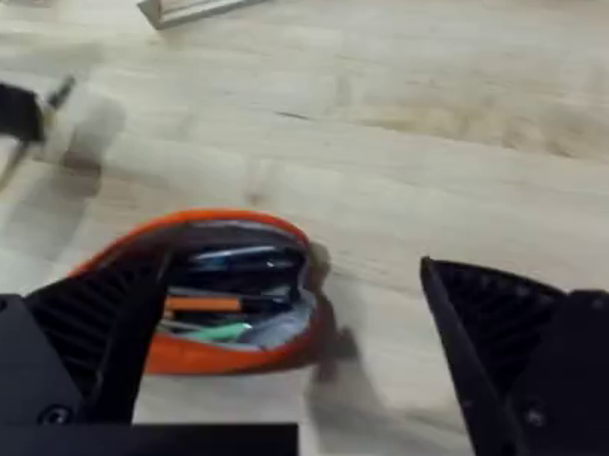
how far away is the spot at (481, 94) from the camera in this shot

about 0.469 m

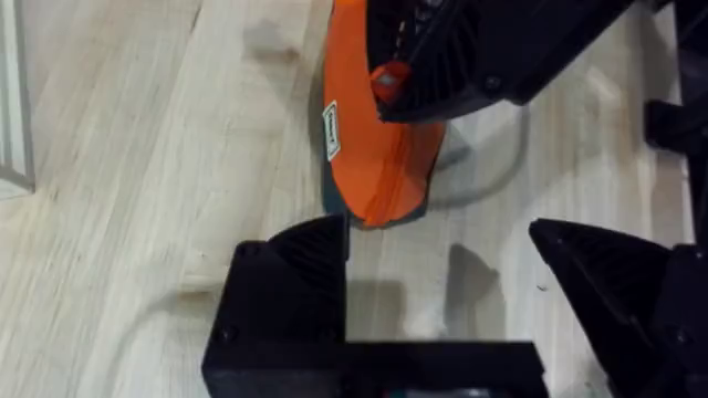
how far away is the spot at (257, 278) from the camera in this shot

about 0.144 m

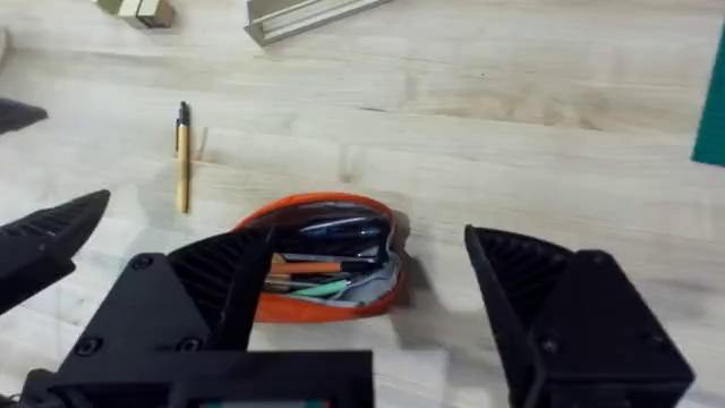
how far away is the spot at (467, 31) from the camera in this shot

about 0.464 m

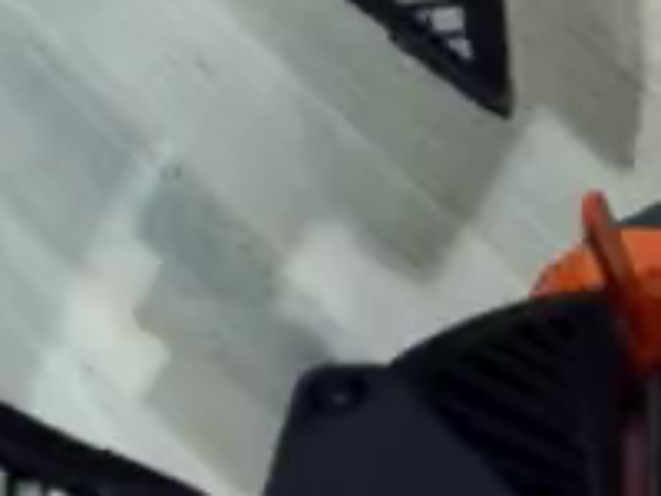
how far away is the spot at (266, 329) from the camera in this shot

about 0.368 m

